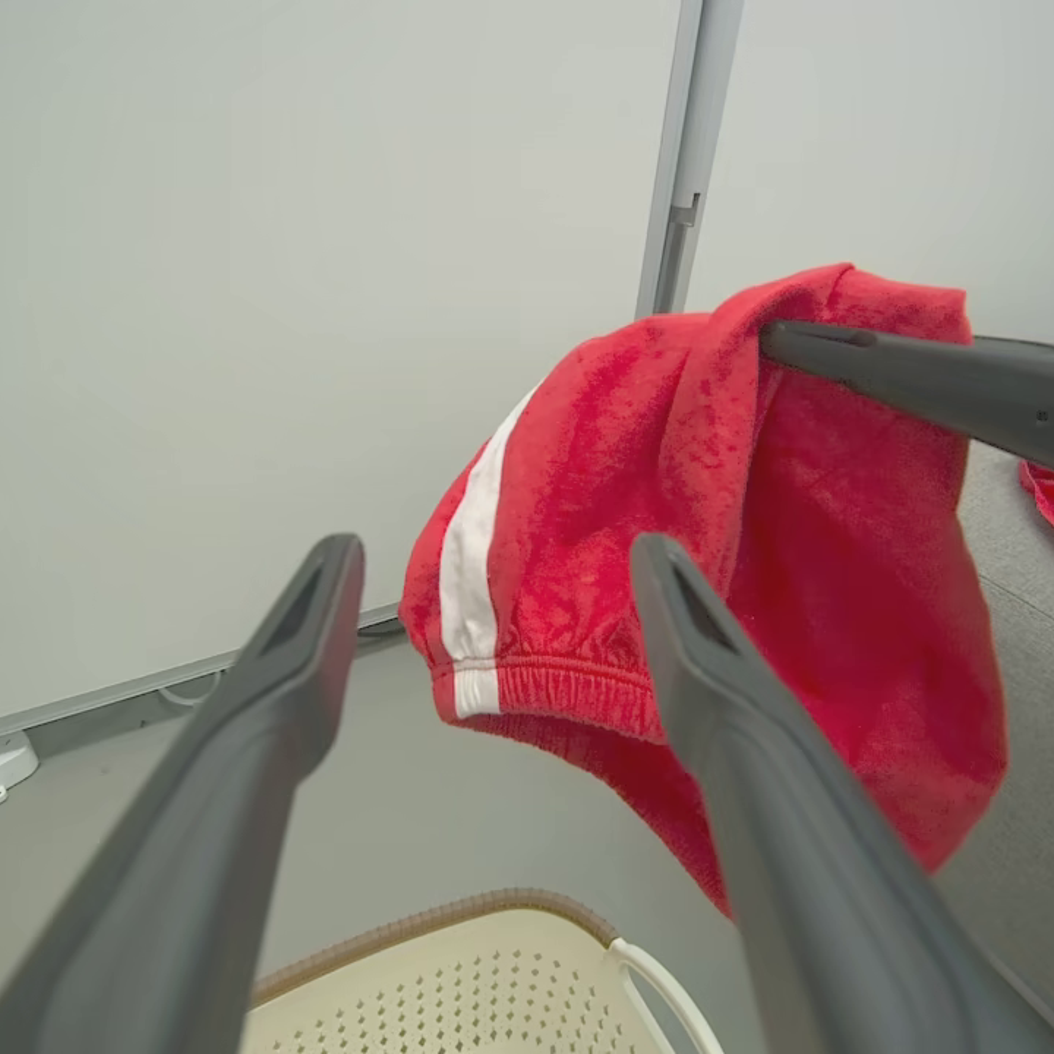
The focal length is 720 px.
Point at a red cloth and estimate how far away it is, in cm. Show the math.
Position in the image: (674, 436)
Edge pixels: (403, 620), (974, 570)
Apparent size = sqrt((974 - 403)**2 + (620 - 570)**2) = 573 px
Physical size ~ 16.4 cm
Distance = focal length * physical size / apparent size = 720 * 16.4 / 573 = 20.6 cm
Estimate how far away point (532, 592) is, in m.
0.213
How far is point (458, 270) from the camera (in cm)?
64.8
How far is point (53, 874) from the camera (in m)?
0.576
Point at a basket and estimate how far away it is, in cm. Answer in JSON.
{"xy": [498, 971], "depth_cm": 44.6}
